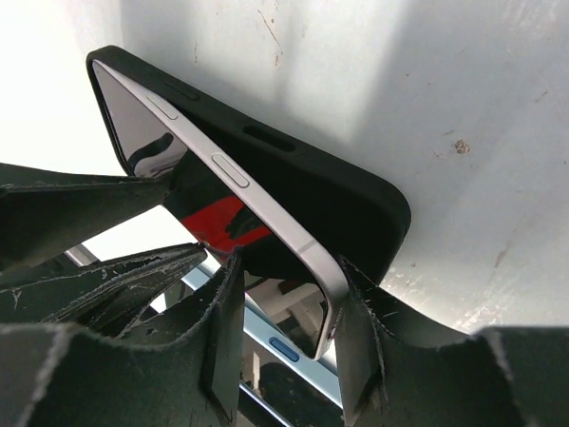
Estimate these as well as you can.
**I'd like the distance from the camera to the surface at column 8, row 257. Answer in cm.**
Roughly 14.4 centimetres from the viewpoint.

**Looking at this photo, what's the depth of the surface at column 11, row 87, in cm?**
That's 27.5 centimetres.

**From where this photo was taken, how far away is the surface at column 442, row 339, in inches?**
Looks like 2.7 inches.

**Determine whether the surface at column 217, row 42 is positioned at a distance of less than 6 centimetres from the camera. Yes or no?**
no

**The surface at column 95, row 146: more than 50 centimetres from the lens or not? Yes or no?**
no

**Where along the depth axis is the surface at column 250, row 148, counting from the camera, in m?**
Roughly 0.130 metres from the viewpoint.

